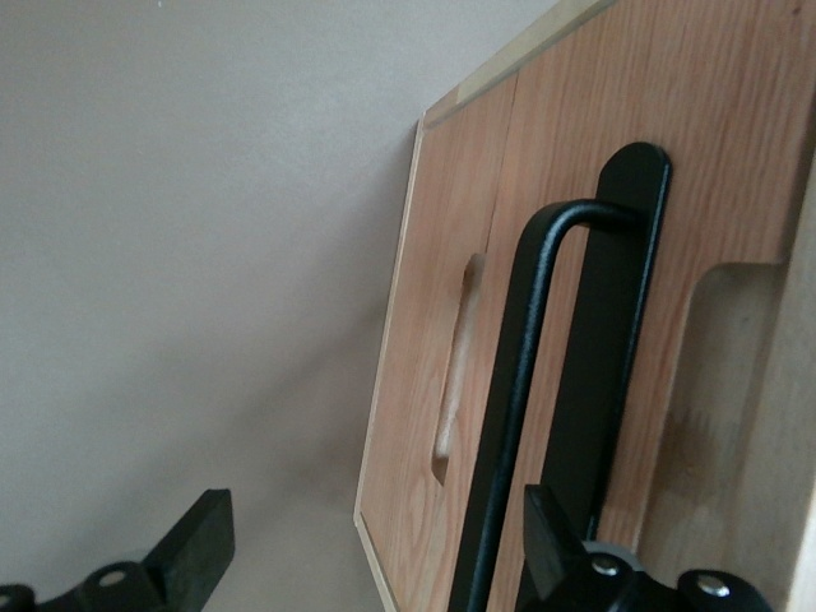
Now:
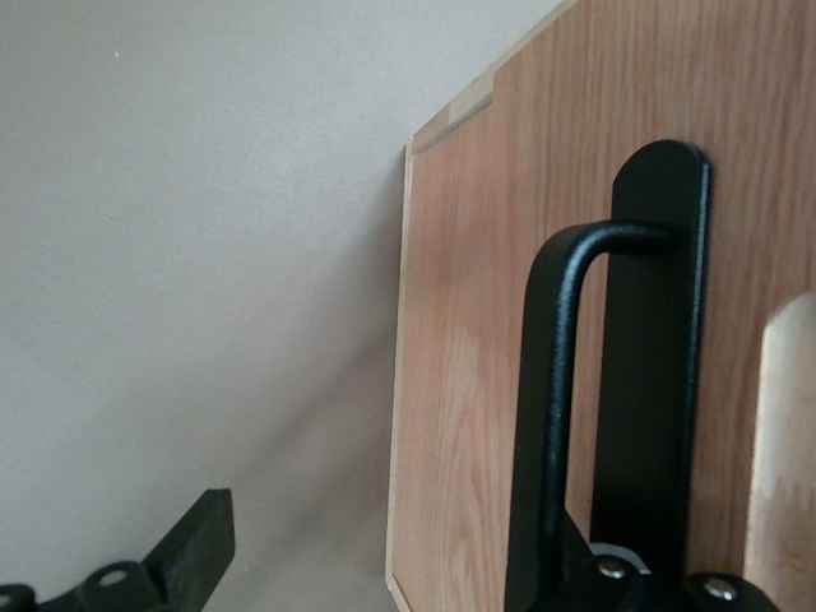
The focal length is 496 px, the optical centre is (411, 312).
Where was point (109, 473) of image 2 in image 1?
[114, 389]
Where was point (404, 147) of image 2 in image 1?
[417, 121]
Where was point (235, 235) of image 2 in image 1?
[250, 185]
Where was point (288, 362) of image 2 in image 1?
[287, 309]
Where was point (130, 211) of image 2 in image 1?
[157, 151]
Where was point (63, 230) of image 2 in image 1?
[94, 161]
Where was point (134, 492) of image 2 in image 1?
[135, 409]
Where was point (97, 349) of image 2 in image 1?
[115, 275]
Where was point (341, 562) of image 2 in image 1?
[315, 499]
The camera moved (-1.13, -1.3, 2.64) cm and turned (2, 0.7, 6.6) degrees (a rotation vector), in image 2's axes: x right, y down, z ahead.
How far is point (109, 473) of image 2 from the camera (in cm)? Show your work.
Match in image 1: (114, 389)
Lens distortion: small
Corrected for the turn = (114, 389) rotated by (-2, -0.7, -6.6) degrees = (116, 442)
Disparity in y = 442 - 473 = -31 px
Pixels from centre = 442 - 312 = 130 px
Depth = (focal length * move down - pixels from centre * move ahead) / disparity = (496 * (-1.3) - 130 * 2.64) / (-31) = (-644.8 - 343.2) / (-31) = -988 / (-31) = 31.9 cm
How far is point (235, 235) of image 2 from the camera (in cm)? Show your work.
Match in image 1: (250, 185)
Lens distortion: small
Corrected for the turn = (250, 185) rotated by (-2, -0.7, -6.6) degrees = (232, 222)
Disparity in y = 222 - 235 = -13 px
Pixels from centre = 222 - 312 = -90 px
Depth = (focal length * move down - pixels from centre * move ahead) / disparity = (496 * (-1.3) - (-90) * 2.64) / (-13) = (-644.8 - (-237.6)) / (-13) = -407.2 / (-13) = 31.3 cm
